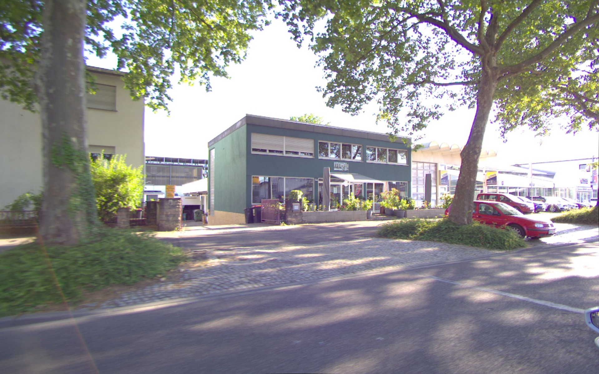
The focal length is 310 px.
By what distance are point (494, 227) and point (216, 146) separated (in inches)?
853

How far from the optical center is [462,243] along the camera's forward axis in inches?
385

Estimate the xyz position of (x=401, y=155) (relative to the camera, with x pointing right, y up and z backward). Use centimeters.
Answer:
(914, 302, -2813)

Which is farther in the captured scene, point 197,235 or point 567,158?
point 567,158

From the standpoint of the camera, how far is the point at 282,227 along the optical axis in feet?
45.6

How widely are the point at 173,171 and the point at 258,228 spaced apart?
53074 mm

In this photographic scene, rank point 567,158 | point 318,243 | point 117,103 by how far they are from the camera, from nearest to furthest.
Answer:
point 318,243 < point 117,103 < point 567,158

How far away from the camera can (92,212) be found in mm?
6157

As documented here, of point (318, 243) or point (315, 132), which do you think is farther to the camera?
point (315, 132)

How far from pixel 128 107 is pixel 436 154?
85.9 ft

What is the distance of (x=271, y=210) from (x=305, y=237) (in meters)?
6.22

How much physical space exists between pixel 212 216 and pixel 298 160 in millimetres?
10219

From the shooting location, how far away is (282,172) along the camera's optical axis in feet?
70.6

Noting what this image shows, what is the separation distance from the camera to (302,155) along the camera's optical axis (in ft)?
73.3

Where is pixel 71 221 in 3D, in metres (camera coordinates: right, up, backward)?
(-4.26, -0.58, -5.68)

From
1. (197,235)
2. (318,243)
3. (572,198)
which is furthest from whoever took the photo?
(572,198)

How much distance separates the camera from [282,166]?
21.6 meters

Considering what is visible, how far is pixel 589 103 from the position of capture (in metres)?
20.9

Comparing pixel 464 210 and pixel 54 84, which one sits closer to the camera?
pixel 54 84

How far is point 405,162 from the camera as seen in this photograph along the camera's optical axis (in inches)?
1092

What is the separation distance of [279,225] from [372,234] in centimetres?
442

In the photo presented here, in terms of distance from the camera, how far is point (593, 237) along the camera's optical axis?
12.6 metres

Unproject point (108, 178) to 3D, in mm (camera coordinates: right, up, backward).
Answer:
(-7891, 428, -12512)
